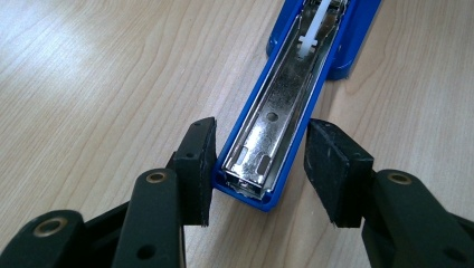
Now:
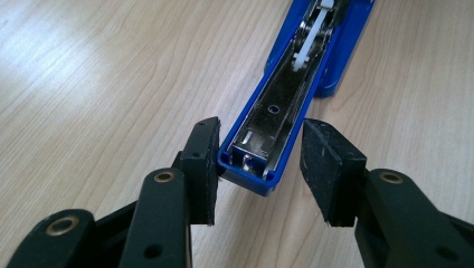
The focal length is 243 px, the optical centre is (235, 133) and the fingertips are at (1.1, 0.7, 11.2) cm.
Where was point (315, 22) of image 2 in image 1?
out of view
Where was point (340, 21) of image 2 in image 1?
out of view
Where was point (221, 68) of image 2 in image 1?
[218, 47]
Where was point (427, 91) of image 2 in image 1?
[460, 69]
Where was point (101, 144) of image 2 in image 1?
[82, 137]
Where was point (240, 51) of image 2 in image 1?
[240, 27]
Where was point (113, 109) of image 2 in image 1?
[95, 98]
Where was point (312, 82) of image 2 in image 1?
[321, 69]
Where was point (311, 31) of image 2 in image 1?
[322, 1]
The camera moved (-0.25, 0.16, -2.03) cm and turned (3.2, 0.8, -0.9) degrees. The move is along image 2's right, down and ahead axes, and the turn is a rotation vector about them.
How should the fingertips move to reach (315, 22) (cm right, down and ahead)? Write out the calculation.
Match in image 1: out of view, so can't triangulate
Depth ≈ 13.4 cm
Right of the camera = (x - centre x) * depth / focal length = (315 - 235) * 13.4 / 243 = 4.4 cm
Down from the camera = (y - centre y) * depth / focal length = (22 - 133) * 13.4 / 243 = -6.1 cm
Offset = (right, down, depth) - fingertips = (4.4, -6.1, 13.4) - (1.1, 0.7, 11.2) = (3.3, -6.8, 2.2) cm
Would the fingertips close on that exact spot? no
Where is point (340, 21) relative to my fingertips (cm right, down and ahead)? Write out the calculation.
Match in image 1: out of view, so can't triangulate
Depth ≈ 14.0 cm
Right of the camera = (x - centre x) * depth / focal length = (340 - 235) * 14.0 / 243 = 6.0 cm
Down from the camera = (y - centre y) * depth / focal length = (21 - 133) * 14.0 / 243 = -6.5 cm
Offset = (right, down, depth) - fingertips = (6.0, -6.5, 14.0) - (1.1, 0.7, 11.2) = (4.9, -7.2, 2.8) cm
Would the fingertips close on that exact spot? no
